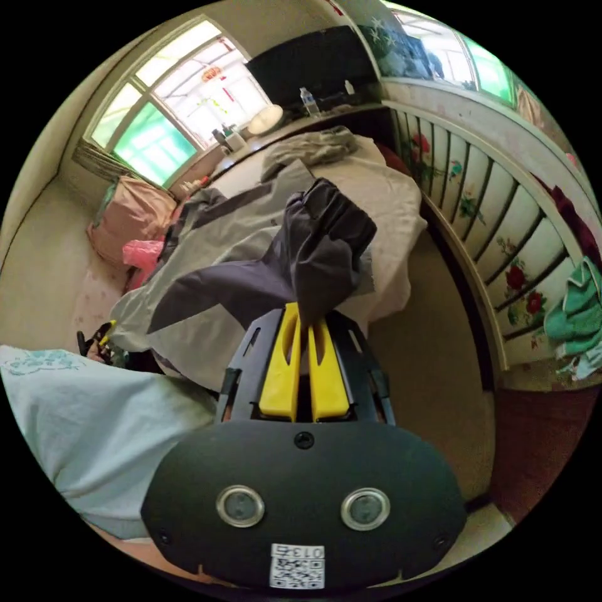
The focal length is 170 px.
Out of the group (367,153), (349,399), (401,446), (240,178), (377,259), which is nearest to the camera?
(401,446)

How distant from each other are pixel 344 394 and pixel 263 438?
1.40 inches

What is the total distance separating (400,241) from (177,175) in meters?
2.491

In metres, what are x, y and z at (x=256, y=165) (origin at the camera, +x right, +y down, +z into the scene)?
(-0.262, -0.800, 0.809)

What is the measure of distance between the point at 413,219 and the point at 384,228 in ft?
0.261

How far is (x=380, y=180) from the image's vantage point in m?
0.411

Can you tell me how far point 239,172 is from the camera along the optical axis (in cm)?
88.6

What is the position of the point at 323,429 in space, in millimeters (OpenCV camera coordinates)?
(7, 39, 47)

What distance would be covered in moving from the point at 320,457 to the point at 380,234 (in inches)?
16.15

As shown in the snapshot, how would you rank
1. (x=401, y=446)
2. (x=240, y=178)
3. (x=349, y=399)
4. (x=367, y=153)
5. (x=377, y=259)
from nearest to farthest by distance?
(x=401, y=446) < (x=349, y=399) < (x=377, y=259) < (x=367, y=153) < (x=240, y=178)

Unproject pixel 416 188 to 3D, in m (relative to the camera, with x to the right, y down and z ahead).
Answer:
(0.313, -0.317, 0.356)

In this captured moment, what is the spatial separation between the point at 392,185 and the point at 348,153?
0.289 meters

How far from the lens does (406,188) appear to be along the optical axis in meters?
0.368

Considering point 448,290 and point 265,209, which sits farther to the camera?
point 448,290

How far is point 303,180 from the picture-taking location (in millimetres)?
481

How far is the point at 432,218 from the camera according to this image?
0.906m

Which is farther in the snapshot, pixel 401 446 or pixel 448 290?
pixel 448 290

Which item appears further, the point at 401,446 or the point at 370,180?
the point at 370,180

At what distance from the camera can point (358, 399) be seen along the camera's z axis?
61mm

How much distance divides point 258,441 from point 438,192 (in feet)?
4.159

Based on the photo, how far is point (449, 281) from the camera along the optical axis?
0.952 m

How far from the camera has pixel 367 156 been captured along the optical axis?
478 millimetres

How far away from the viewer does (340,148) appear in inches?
18.98
